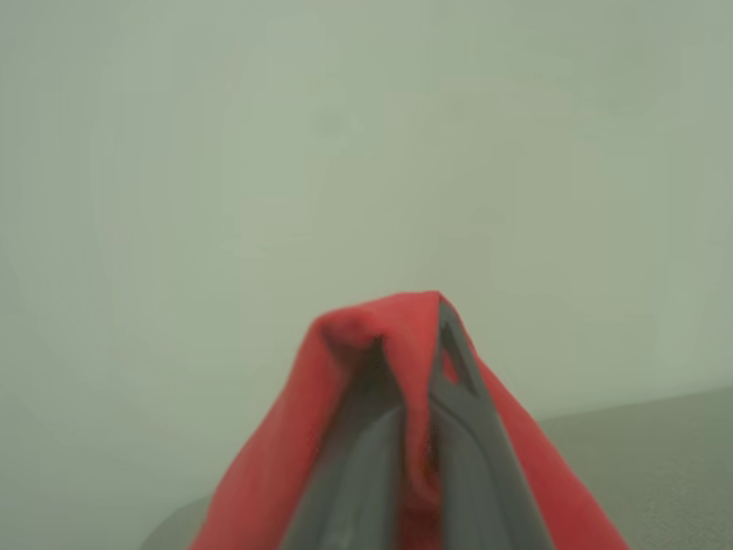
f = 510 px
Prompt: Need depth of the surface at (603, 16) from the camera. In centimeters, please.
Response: Its depth is about 53 cm.

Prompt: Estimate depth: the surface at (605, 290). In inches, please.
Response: That's 24 in.

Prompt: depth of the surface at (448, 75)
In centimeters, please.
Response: Roughly 51 cm from the viewpoint.

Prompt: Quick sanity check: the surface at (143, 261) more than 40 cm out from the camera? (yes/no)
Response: yes

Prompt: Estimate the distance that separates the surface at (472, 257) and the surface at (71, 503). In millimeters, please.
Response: About 475 mm apart.

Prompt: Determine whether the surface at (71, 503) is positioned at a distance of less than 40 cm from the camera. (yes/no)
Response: no

